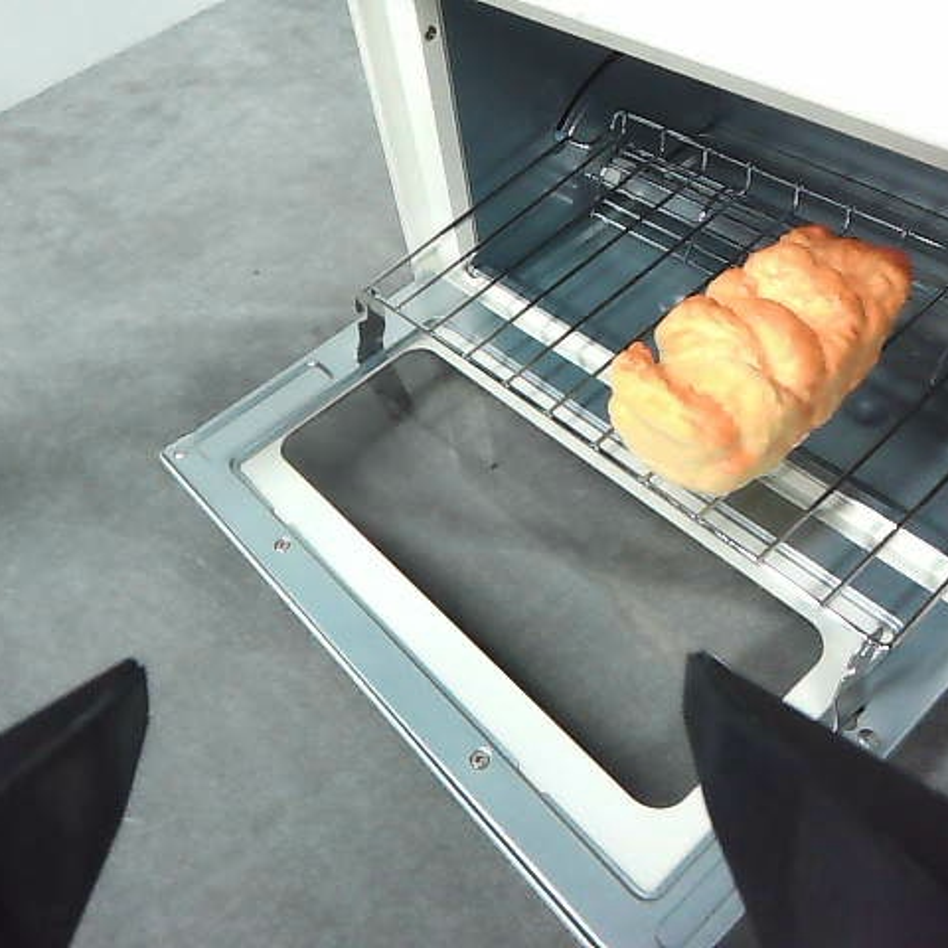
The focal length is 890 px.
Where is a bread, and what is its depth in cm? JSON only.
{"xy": [761, 354], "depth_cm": 27.3}
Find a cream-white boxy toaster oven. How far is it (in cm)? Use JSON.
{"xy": [431, 484], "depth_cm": 42.5}
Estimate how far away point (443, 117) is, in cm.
37.5
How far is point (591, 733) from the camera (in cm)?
33.8
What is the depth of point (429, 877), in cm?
31.7
